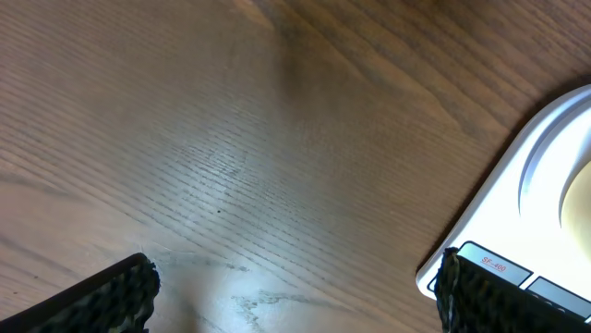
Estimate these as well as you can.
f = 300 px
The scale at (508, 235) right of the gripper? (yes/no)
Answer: Yes
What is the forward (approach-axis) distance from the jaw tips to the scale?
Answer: ~11.3 cm
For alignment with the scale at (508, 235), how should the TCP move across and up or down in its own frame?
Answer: 16.3 cm right, 7.6 cm down
